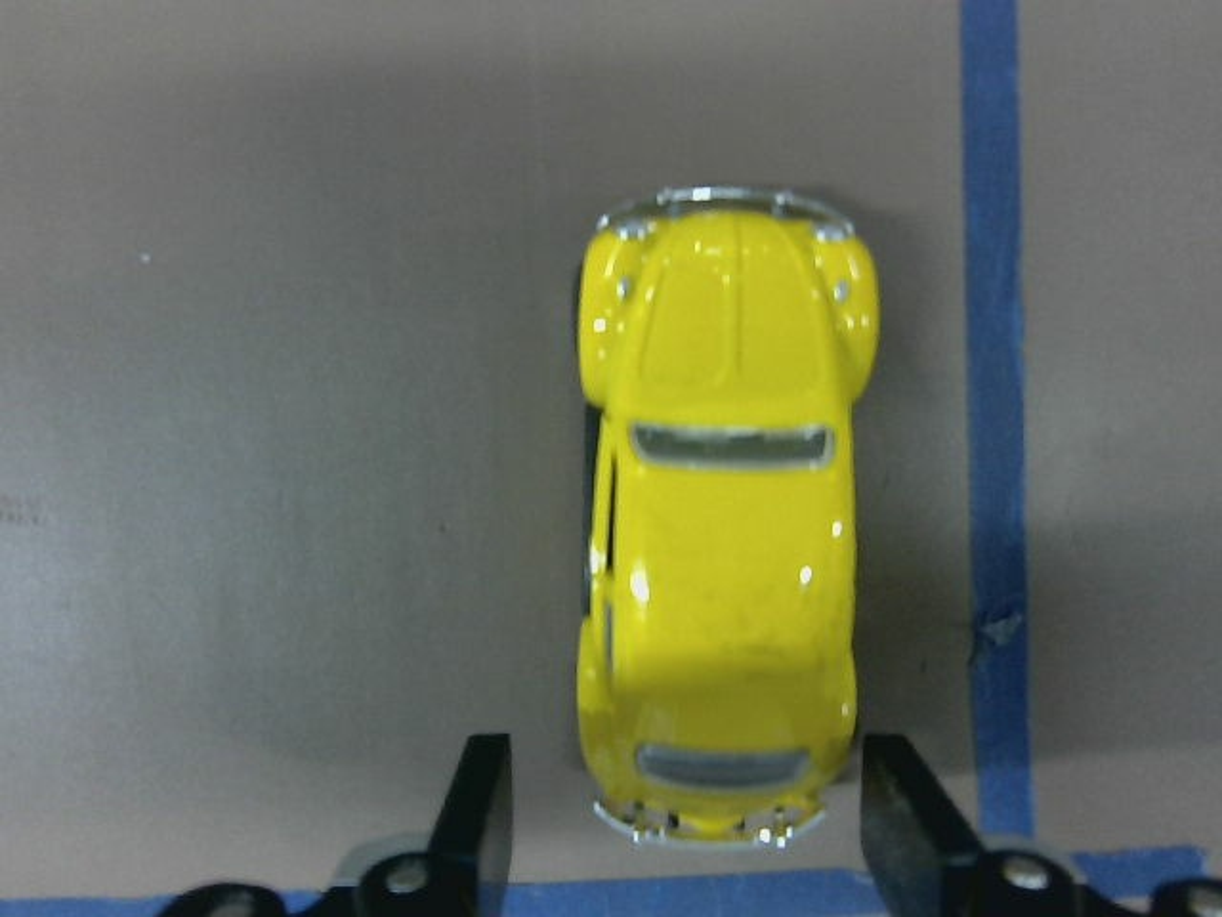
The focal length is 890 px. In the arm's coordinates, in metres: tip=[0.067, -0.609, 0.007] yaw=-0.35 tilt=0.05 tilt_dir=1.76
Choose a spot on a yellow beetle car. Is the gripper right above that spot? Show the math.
Yellow beetle car: pixel (728, 300)
Where the gripper would land: (684, 779)
Gap right in the image ≈ 0.007 m
Gap up in the image ≈ 0.083 m
Image right, in the arm's axes = (cos(yaw), sin(yaw)) = (cos(-0.35), sin(-0.35)) = (0.939, -0.343)
Image up, in the arm's axes = (-sin(yaw), cos(yaw)) = (0.343, 0.939)
Move = gap right × image right + gap up × image up = 0.007 × (0.939, -0.343) + 0.083 × (0.343, 0.939) = (0.035, 0.076) m
Target = tip + move = (0.067, -0.609) + (0.035, 0.076) = (0.102, -0.533) m
Length of the move = √(0.035² + 0.076²) = 0.084 m
Lined up (within 0.02 m)? 0.084 ≥ 0.02, so no
